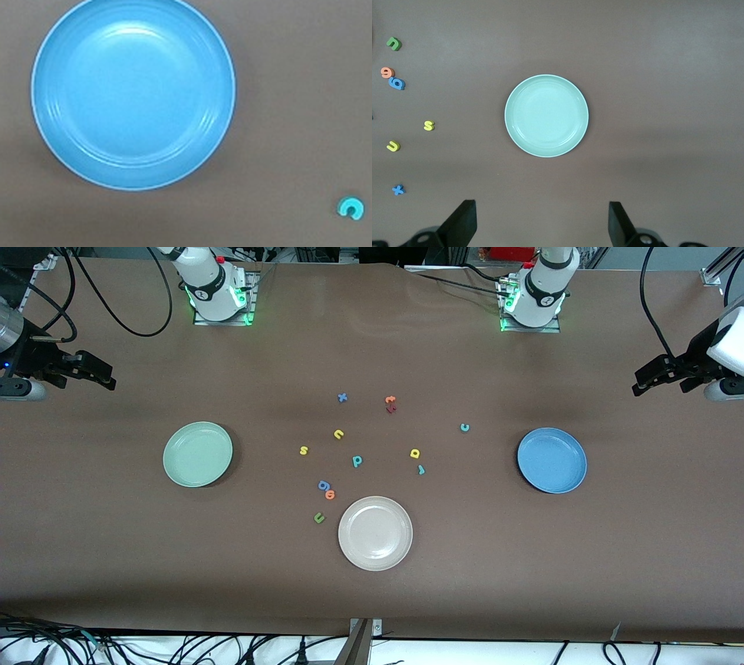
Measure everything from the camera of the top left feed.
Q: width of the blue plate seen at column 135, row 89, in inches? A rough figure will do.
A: 8in
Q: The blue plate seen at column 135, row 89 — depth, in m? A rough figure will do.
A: 0.56m
